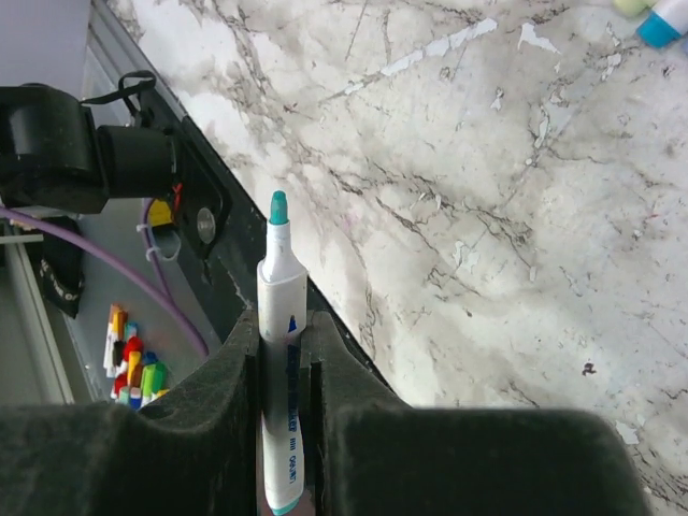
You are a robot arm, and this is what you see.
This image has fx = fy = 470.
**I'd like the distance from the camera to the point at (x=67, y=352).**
Approximately 82.8 inches

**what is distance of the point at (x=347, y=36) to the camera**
Approximately 10.1 inches

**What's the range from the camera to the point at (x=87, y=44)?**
Approximately 22.5 inches

